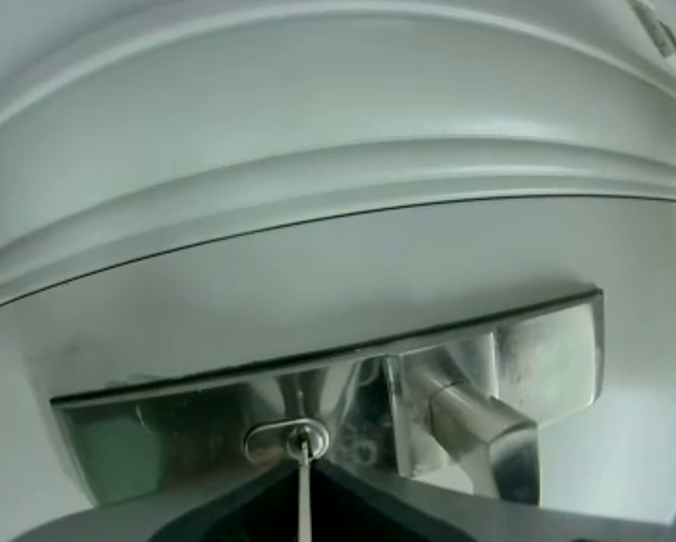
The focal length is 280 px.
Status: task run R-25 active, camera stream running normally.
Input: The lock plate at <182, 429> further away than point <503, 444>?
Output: Yep
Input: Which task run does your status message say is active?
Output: The active task run is R-25.
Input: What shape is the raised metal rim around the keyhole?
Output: An elongated oval
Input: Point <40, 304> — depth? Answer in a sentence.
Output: Point <40, 304> lies at roughly 10.1 cm from the camera.
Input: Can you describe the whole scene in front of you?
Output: A white door fills most of the view, with curved-looking molded trim running across the top. A shiny metal plate on the door holds a keyhole and a lever handle. A thin key sticks out of the keyhole towards you, and dark gripper parts are visible along the bottom edge.
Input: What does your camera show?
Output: It shows a close view of a white door with a shiny metal lock plate, a handle and a key in the keyhole.
